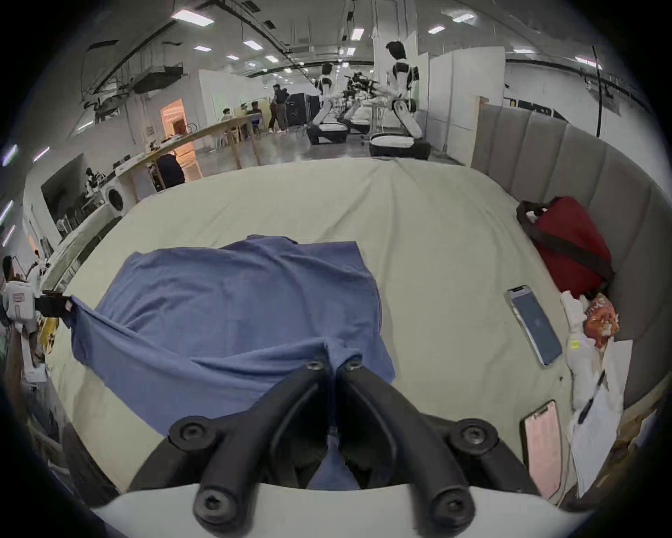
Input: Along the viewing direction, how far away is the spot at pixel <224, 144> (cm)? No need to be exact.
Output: That's 488 centimeters.
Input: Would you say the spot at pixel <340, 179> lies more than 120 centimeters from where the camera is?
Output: no
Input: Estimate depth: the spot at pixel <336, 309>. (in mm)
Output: Around 252 millimeters.
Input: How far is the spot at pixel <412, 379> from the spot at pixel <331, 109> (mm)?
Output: About 3837 millimeters.
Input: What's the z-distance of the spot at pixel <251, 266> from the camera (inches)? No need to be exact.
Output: About 12 inches.
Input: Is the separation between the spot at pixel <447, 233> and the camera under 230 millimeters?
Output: no
